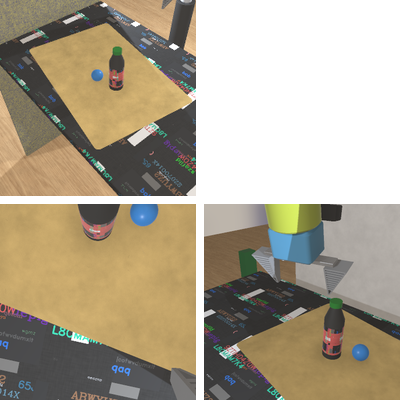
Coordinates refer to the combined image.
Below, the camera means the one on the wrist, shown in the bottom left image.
Operator: Find the depth of the ball located at (144, 214).
Robot: 12.0 inches.
Operator: Distance between point (161, 280) and the ball located at (144, 214) please
Robot: 4.4 inches.
Operator: I'd like to know which is nearer the camera: the bottle located at (98, 220) or point (134, 259).
Robot: The bottle located at (98, 220).
Operator: What depth would a depth sensor at the camera report for point (173, 399)?
Robot: 14.7 inches.
Operator: Distance of point (48, 276) relative to the bottle located at (98, 220)?
Robot: 5.9 inches.
Operator: Checking: how far is point (160, 286) from point (173, 399)?
Robot: 8.0 inches.
